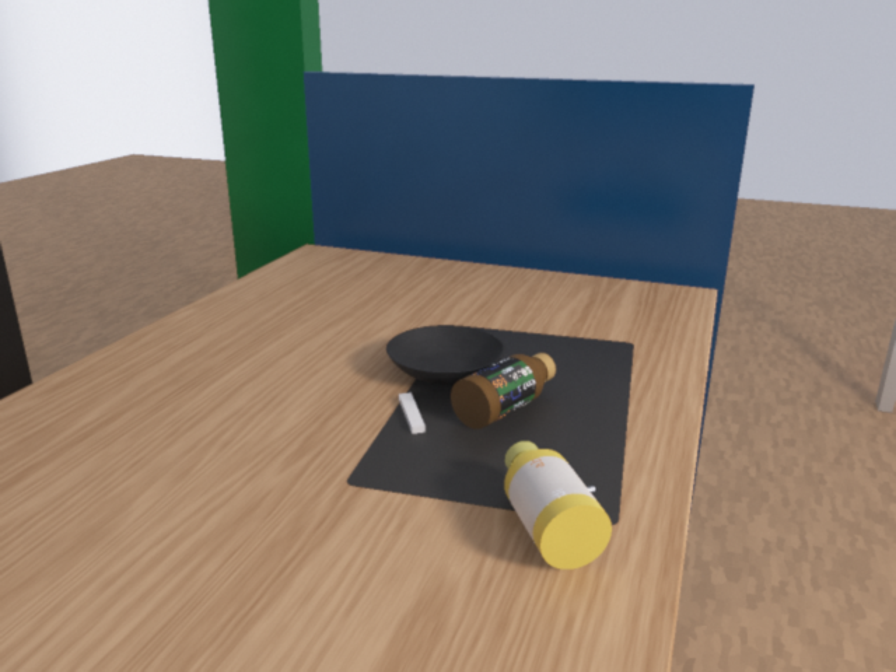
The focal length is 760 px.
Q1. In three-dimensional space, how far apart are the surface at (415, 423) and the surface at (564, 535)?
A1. About 23.5 centimetres.

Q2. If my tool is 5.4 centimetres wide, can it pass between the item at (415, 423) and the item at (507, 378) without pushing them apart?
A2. No.

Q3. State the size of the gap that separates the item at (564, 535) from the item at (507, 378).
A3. About 8.4 centimetres.

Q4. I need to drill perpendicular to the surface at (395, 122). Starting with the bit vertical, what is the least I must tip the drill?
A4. About 90 degrees.

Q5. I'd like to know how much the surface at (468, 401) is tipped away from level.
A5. About 90 degrees.

